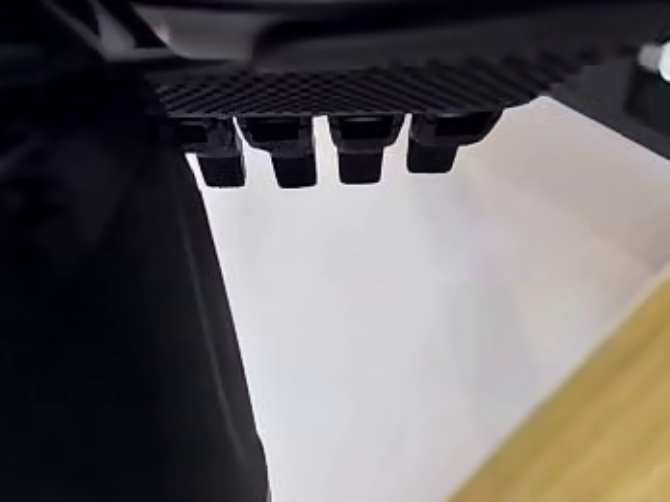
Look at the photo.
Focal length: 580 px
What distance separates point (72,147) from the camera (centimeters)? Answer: 4.9 centimeters.
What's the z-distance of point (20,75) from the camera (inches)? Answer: 1.9 inches.
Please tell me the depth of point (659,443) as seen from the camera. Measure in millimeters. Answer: 166 millimeters.
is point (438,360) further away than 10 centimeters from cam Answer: Yes.
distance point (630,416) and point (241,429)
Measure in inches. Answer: 5.4 inches.
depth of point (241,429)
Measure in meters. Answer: 0.073 meters.
